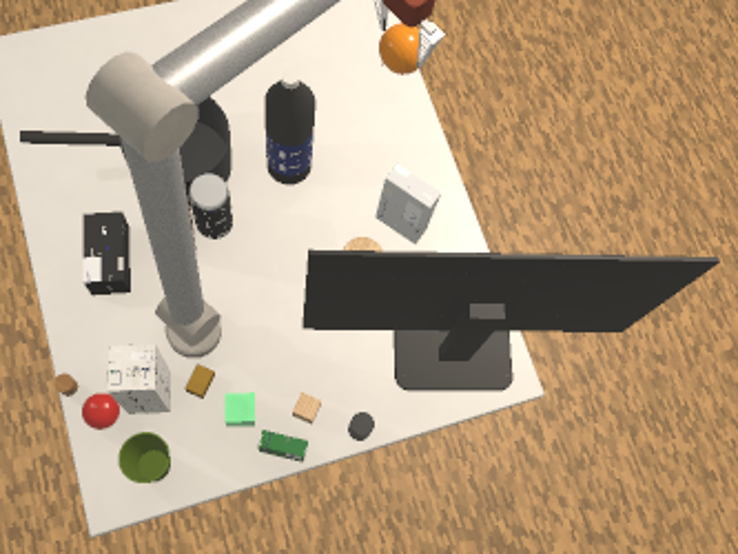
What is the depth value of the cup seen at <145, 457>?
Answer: about 1.43 m
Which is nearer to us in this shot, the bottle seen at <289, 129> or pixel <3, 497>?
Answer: the bottle seen at <289, 129>
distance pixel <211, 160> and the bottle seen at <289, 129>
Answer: about 0.26 m
